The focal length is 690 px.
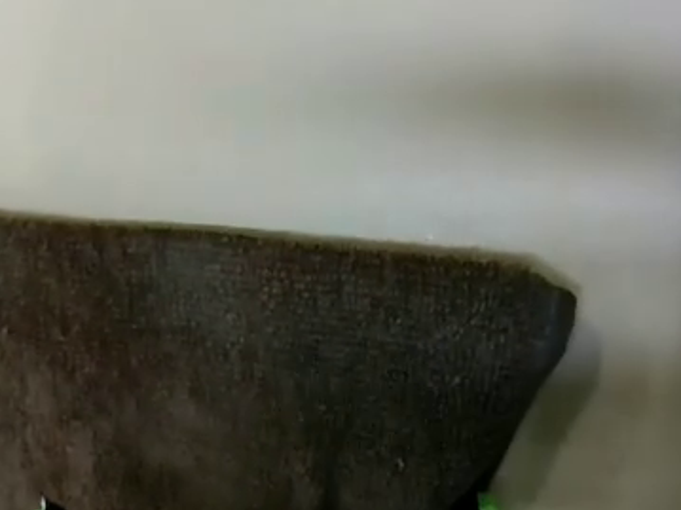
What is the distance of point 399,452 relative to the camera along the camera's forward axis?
136mm

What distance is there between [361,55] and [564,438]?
91mm

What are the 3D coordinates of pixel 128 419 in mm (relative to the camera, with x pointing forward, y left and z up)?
(158, 51, -40)

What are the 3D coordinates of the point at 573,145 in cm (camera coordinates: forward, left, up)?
(13.3, -4.7, 2.2)

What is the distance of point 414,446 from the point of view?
0.135m

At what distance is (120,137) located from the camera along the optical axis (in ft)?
0.520

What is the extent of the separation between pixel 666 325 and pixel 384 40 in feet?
0.268

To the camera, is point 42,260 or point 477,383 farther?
point 42,260

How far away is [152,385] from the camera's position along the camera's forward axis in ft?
0.508

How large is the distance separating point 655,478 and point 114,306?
0.129 meters

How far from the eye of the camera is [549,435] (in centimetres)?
14.0

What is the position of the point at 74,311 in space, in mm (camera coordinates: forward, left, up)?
(159, 64, -13)

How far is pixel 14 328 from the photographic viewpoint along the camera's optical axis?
16.6 centimetres

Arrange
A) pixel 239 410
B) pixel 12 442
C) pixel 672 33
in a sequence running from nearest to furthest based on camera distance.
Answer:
pixel 672 33 → pixel 239 410 → pixel 12 442

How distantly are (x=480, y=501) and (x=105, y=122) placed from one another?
0.121 meters

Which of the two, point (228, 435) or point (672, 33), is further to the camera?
point (228, 435)

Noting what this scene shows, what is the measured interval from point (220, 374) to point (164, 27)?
8.1 cm

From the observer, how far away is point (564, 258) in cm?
13.6

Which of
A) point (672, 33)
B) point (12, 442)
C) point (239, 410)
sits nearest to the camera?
point (672, 33)

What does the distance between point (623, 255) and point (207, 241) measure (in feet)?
0.287

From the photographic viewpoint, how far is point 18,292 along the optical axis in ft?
0.537

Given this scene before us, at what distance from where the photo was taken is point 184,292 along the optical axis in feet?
0.494
